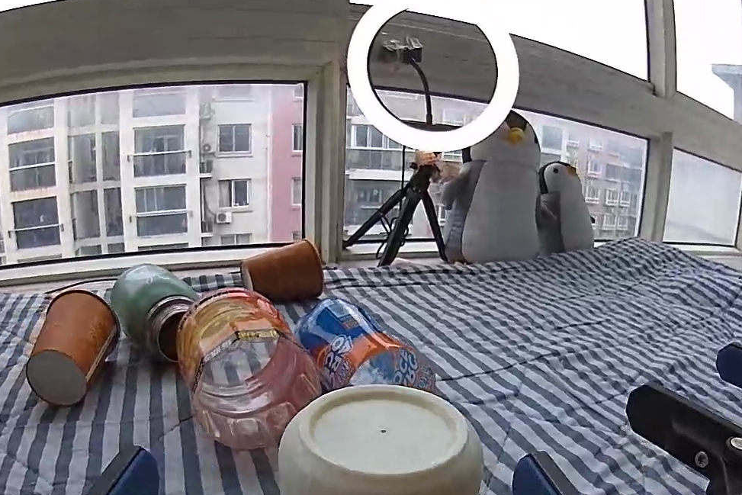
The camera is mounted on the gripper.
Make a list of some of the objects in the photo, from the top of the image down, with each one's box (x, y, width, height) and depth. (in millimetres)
- penguin plush toy: [442, 111, 101, 152], 770 mm
- penguin plush toy: [537, 162, 58, 92], 834 mm
- black tripod: [343, 162, 104, 104], 717 mm
- brown paper cup: [241, 239, 83, 62], 543 mm
- green jar: [110, 263, 88, 99], 388 mm
- clear pink plastic jar: [178, 288, 143, 161], 273 mm
- brown paper cup: [26, 289, 93, 117], 334 mm

